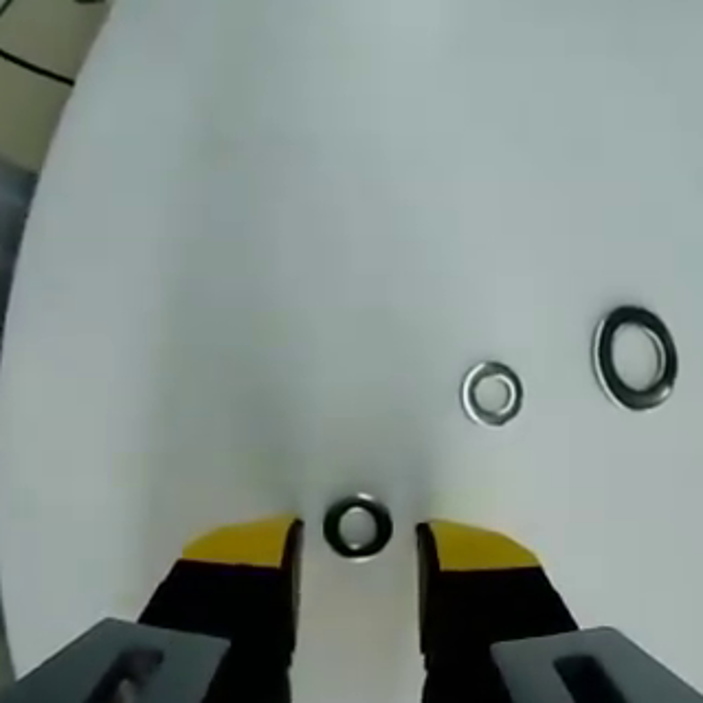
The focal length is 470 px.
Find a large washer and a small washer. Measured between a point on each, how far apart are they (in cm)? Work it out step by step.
Large washer: at (635, 356), depth ≈ 13.1 cm
Small washer: at (493, 394), depth ≈ 13.0 cm
Gap across the image ≈ 5.3 cm
Depth gap = 13.1 - 13.0 = 0.1 cm
Straight-line distance = √(gap across the image² + depth gap²) = √(5.3² + 0.1²) = 5.3 cm
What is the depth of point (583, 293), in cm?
13.8
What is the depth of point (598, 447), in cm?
12.4
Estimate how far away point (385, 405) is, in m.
0.130
